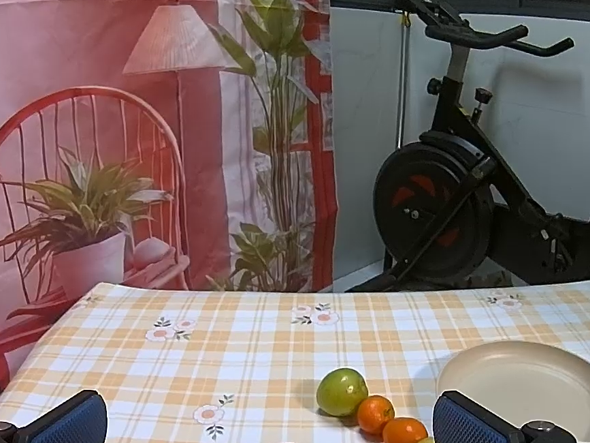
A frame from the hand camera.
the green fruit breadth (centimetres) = 4.2
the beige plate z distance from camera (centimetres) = 48.4
